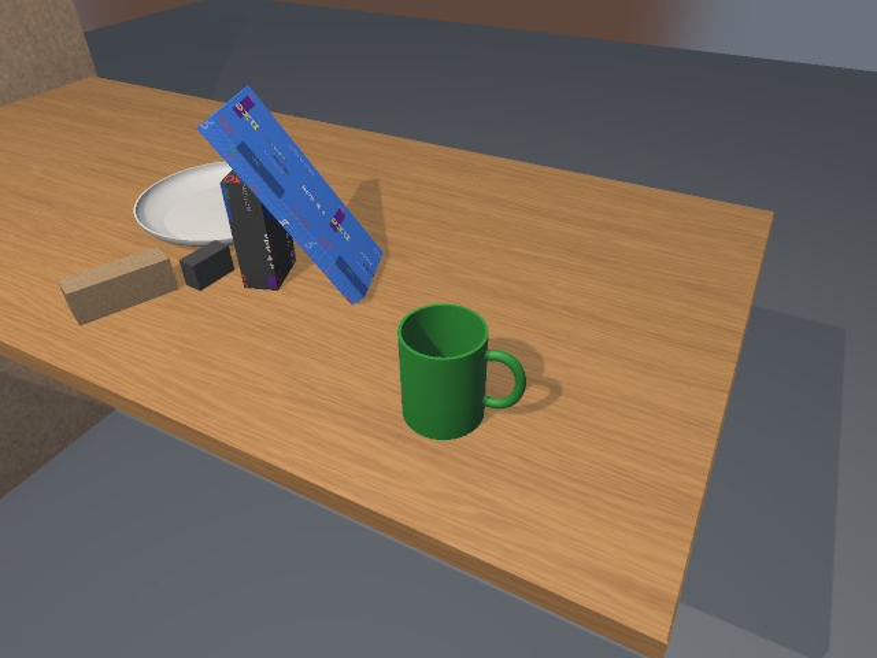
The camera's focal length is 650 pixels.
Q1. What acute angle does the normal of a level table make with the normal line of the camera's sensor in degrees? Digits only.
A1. 52

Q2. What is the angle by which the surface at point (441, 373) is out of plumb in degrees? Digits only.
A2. 0

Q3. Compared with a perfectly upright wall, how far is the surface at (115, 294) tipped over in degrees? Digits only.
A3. 0

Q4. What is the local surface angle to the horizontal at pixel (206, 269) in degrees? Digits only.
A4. 90

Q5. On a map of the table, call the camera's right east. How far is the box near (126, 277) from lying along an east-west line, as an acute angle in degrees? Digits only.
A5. 39

